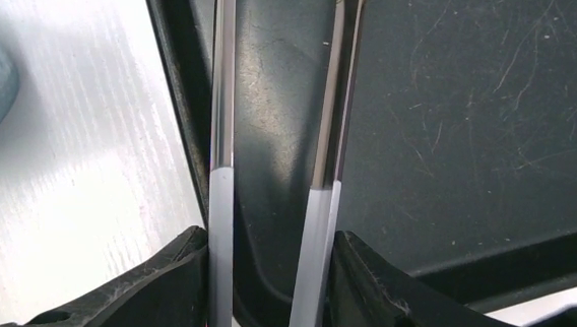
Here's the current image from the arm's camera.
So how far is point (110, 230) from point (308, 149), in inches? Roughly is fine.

4 inches

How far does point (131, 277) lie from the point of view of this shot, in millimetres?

97 millimetres

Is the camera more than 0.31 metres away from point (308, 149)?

No

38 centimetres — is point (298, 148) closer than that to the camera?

Yes

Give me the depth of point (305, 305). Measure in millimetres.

134 millimetres

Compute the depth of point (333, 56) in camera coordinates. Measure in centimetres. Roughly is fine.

19 centimetres

